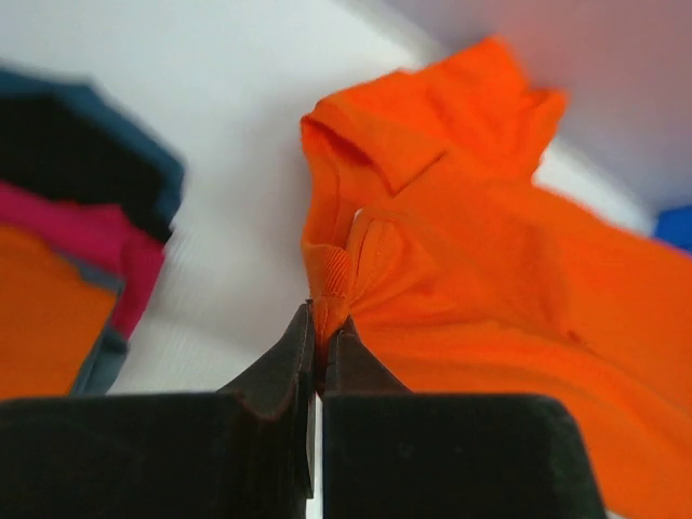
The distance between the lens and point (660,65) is 34.5 centimeters.
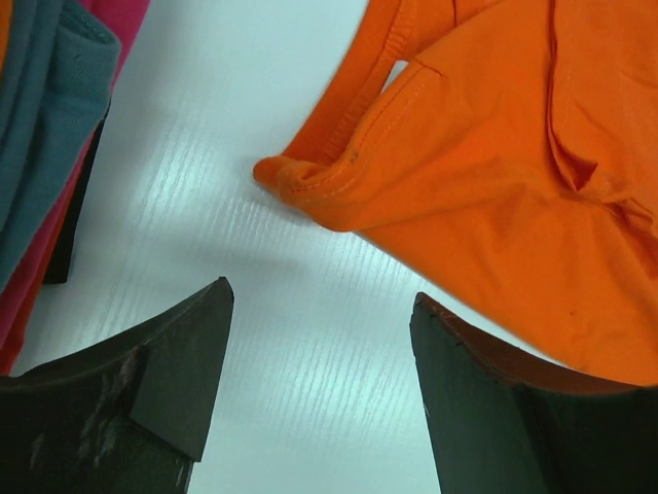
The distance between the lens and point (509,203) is 24.4 centimeters.
